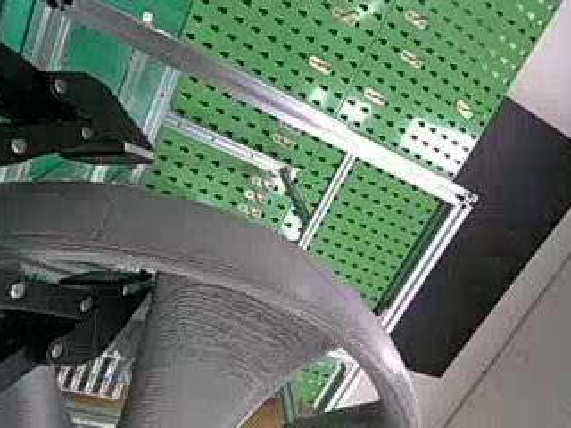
Q: what is distance between point [452, 61] and point [380, 216]
Report lengths in centimetres. No need to be exact. Digits only.
A: 55
Q: What distance is point [570, 111] from the camera at (centimetres)? No need to be exact. Digits only.
A: 144
Q: Q: distance between point [570, 111] and point [195, 102] (centimetres)? No need to be exact. Digits only.
A: 142
Q: is point [54, 65] closer than 10 centimeters to the camera
Answer yes or no.
A: no
Q: Range to point [195, 102] (centimetres)? No need to be exact. Digits only.
A: 113
